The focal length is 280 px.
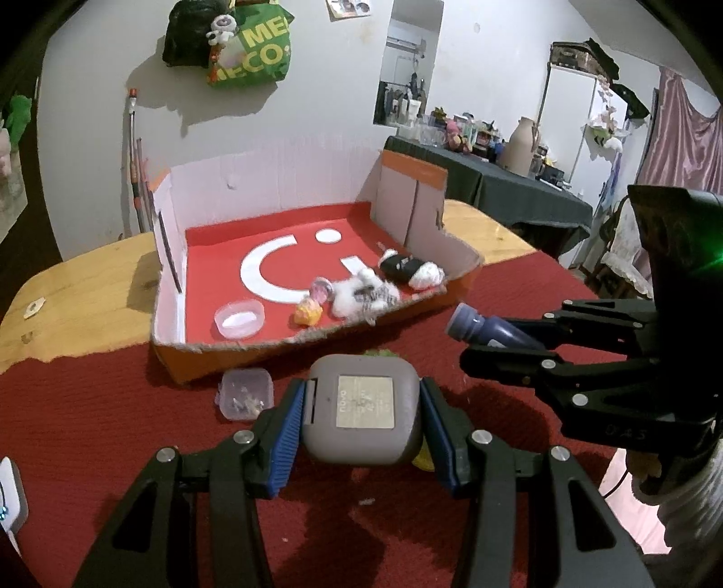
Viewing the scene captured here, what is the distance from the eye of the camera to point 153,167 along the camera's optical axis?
2.786 feet

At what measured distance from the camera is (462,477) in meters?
0.067

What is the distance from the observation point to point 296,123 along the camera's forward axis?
1028 mm

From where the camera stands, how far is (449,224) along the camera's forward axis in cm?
45.9

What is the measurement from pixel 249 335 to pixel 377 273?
5.95 inches

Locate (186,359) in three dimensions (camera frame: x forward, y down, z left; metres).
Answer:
(0.148, 0.029, 0.111)

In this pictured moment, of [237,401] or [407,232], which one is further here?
[407,232]

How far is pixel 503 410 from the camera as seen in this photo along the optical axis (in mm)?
186

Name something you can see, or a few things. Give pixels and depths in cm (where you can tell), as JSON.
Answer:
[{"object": "white dish", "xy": [239, 317], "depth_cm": 21.4}, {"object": "yellow lid", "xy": [420, 456]}, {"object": "open cardboard box", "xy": [173, 257], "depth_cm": 22.5}, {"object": "small clear plastic box", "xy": [246, 393]}, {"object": "grey rounded case", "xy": [360, 409], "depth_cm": 10.3}, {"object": "black-and-white roll", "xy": [409, 268], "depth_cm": 26.2}]

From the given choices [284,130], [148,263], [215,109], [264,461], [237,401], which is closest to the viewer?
[264,461]

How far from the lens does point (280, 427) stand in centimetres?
8.5

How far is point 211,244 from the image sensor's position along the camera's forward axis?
0.302 m

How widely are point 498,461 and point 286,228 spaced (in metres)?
0.349

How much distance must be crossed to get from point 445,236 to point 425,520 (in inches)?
10.34

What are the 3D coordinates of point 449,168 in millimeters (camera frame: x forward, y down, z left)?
(910, -552, -331)

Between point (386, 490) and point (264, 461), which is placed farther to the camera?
point (386, 490)

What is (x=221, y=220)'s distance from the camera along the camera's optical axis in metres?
0.296

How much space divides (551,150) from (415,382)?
7.211 feet
